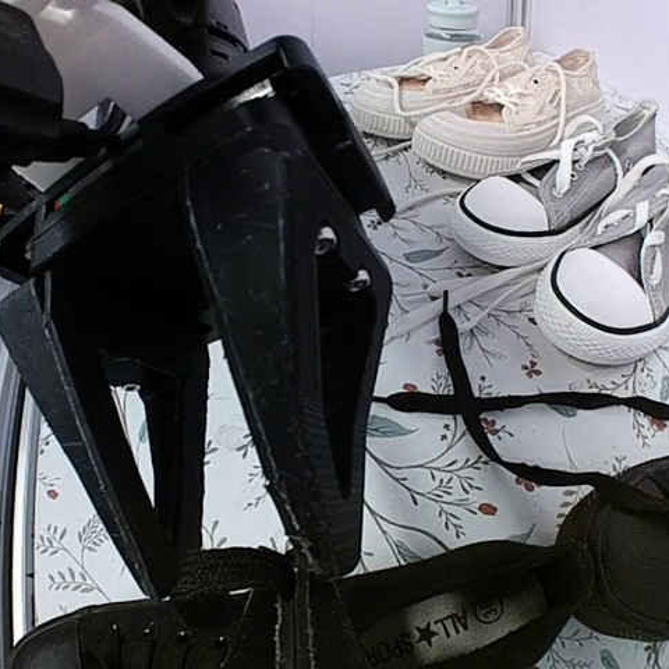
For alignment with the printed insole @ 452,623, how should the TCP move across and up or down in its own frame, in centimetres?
Right by 6.6 cm, then down by 9.2 cm.
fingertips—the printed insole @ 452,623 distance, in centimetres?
Approximately 11.8 cm.
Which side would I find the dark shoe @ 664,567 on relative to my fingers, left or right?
Right.
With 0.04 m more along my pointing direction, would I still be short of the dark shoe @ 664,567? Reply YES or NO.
NO.
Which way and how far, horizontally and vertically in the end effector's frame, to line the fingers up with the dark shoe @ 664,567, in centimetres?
Right by 14.9 cm, then down by 5.6 cm.
